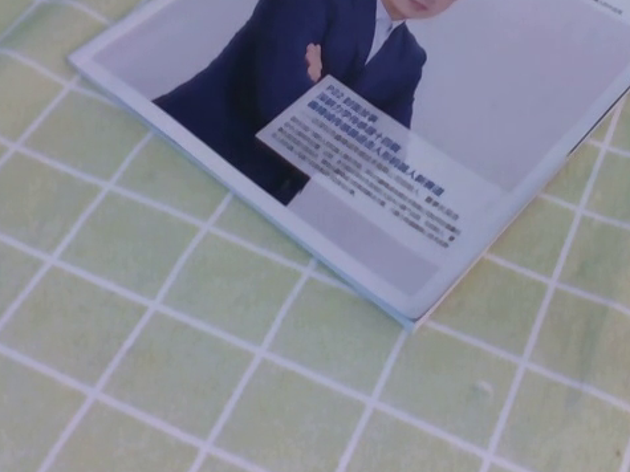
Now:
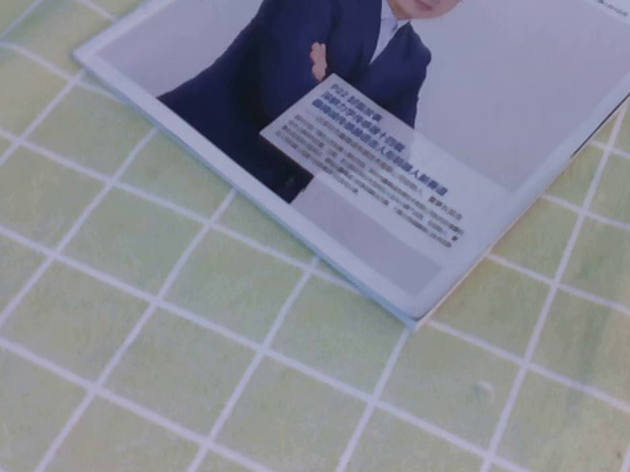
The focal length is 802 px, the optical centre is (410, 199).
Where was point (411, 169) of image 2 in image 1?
[408, 169]
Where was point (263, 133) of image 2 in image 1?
[259, 135]
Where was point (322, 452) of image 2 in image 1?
[322, 454]
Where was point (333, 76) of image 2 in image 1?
[329, 77]
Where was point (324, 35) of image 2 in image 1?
[319, 36]
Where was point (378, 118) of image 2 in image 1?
[374, 119]
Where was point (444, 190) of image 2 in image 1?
[441, 190]
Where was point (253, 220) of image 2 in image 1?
[250, 223]
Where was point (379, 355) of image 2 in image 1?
[378, 357]
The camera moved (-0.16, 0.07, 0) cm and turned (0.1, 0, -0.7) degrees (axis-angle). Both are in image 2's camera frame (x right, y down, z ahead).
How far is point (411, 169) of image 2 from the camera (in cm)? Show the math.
Match in image 1: (408, 169)
Lens distortion: small
Without the rotation = (408, 169) rotated by (-0.1, 0, 0.7) degrees = (408, 170)
Disparity in x = 408 - 411 = -3 px, too small to triangulate
Estimated depth ≈ 36.9 cm
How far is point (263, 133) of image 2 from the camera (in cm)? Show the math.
Match in image 1: (259, 135)
Lens distortion: small
Without the rotation = (259, 135) rotated by (-0.1, 0, 0.7) degrees = (260, 135)
Disparity in x = 260 - 263 = -3 px, too small to triangulate
Estimated depth ≈ 37.3 cm
